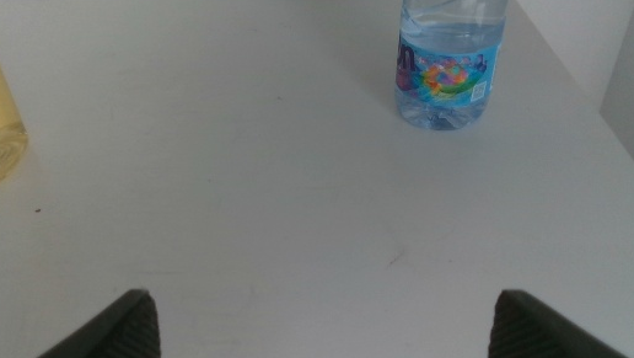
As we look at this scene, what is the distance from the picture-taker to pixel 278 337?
26.7cm

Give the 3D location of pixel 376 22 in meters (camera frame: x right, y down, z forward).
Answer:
(0.057, -0.150, 0.539)

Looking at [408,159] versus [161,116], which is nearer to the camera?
[408,159]

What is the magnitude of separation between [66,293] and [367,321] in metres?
0.156

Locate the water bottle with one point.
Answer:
(450, 43)

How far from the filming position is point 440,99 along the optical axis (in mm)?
370

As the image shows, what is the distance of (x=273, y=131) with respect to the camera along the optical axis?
0.399 metres

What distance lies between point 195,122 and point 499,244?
22.6cm

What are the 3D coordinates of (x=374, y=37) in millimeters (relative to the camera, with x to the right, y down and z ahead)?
(52, -130, 512)

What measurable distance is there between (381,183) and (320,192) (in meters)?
0.040

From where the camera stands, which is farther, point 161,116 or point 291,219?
point 161,116

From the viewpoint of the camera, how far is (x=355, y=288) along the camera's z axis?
0.290 metres

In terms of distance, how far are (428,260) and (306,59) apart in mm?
239

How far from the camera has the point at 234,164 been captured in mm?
369

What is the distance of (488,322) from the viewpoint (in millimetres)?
274

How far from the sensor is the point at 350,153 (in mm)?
378

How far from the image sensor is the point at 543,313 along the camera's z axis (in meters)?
0.103

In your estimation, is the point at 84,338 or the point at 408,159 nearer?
the point at 84,338
